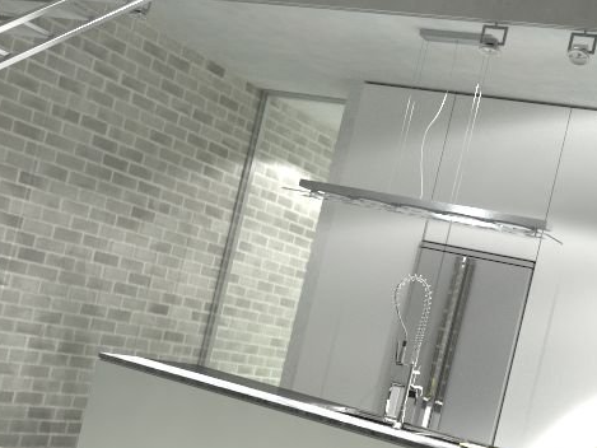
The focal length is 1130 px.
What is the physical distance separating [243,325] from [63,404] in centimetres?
163

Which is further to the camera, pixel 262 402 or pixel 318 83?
pixel 318 83

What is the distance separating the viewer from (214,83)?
815 centimetres

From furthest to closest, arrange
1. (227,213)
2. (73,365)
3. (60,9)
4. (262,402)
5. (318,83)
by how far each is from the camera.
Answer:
(227,213) > (318,83) > (73,365) > (60,9) > (262,402)

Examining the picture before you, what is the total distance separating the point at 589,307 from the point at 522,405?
70 cm

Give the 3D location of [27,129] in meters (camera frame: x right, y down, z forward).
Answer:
(-1.57, -0.55, 6.66)

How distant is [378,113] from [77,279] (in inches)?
87.4

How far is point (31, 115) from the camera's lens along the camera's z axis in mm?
6668

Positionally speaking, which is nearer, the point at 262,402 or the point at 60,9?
the point at 262,402

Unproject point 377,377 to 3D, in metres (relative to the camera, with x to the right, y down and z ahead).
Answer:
(0.50, 0.97, 7.09)

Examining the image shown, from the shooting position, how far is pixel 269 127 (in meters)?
8.60

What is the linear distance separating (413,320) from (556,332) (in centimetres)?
91

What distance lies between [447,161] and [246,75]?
75.3 inches

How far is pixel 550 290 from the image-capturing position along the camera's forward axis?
665cm

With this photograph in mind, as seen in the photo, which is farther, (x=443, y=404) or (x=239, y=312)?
(x=239, y=312)

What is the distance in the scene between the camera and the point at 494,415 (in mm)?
6630

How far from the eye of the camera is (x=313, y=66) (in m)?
7.50

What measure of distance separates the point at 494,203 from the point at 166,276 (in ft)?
8.05

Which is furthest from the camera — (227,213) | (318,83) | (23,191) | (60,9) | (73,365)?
(227,213)

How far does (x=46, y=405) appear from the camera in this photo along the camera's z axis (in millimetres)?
7155

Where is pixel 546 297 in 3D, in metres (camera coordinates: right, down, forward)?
(1.47, 0.43, 6.65)

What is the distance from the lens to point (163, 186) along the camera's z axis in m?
7.83

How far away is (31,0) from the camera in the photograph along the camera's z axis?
563cm
